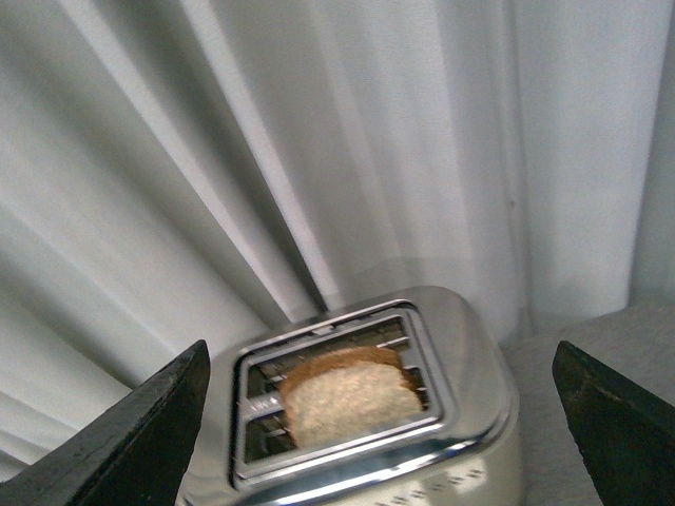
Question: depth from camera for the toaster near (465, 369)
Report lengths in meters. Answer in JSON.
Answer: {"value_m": 0.295}

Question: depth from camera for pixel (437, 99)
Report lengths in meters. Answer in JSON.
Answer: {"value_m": 0.319}

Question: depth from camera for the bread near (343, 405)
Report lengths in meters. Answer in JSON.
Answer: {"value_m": 0.295}

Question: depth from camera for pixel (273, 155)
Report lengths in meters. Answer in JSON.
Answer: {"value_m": 0.343}

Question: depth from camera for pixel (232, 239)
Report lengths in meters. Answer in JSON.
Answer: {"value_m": 0.382}

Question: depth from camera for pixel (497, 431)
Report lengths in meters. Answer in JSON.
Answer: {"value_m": 0.262}

